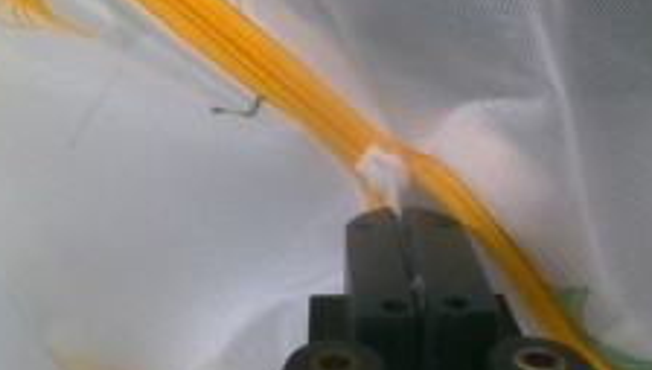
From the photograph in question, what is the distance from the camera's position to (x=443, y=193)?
0.426 ft

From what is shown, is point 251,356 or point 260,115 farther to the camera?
point 260,115

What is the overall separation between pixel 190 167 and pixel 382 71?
0.058m

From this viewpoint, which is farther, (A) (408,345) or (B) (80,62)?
(B) (80,62)

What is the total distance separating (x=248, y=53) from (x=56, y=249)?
0.077 metres

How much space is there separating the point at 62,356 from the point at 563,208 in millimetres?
141

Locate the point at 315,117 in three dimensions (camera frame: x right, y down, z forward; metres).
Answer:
(-0.002, -0.016, 0.158)

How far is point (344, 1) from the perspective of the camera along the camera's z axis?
154 mm

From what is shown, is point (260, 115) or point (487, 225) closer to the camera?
point (487, 225)

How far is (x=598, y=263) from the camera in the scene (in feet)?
0.344

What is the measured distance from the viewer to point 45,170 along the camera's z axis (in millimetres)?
185

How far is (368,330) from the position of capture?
7.9 centimetres

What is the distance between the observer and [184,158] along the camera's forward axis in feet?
0.565

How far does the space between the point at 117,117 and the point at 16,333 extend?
0.080 meters

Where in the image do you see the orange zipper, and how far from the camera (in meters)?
(208,18), 0.173 meters

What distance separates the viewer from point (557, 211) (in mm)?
111

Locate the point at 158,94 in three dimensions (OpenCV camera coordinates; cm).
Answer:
(-4.7, -2.5, 18.0)

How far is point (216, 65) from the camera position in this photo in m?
0.174
